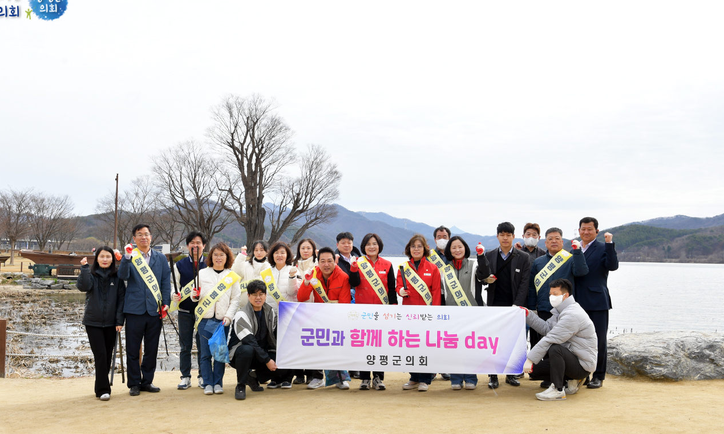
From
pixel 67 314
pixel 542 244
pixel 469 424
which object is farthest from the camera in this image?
pixel 67 314

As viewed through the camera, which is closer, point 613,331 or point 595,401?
point 595,401

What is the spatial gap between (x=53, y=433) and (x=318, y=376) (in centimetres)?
296

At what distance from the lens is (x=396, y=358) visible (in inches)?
229

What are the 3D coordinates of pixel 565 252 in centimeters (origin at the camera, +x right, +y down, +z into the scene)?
(257, 46, 617)

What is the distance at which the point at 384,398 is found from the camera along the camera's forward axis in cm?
563

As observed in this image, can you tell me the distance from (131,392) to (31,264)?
35.7 m

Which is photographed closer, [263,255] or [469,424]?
[469,424]

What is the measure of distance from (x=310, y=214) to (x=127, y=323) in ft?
110

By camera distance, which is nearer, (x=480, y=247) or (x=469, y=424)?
(x=469, y=424)

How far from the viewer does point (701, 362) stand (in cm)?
669

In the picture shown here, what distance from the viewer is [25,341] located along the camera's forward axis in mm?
13014

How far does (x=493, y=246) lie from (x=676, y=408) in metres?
2.96

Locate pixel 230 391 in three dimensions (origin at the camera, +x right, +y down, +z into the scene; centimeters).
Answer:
(-166, 220, 610)

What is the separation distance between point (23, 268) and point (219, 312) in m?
39.5

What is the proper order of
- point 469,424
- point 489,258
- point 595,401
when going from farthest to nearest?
point 489,258
point 595,401
point 469,424

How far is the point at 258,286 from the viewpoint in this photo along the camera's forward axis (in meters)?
5.85

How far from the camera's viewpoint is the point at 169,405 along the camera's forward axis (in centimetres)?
538

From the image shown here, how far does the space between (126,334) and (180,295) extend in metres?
0.75

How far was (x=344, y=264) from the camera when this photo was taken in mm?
6466

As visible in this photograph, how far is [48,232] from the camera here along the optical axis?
51.2 m

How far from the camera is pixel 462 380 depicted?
616cm

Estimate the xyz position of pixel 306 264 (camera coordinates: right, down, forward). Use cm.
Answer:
(-78, 66, 675)
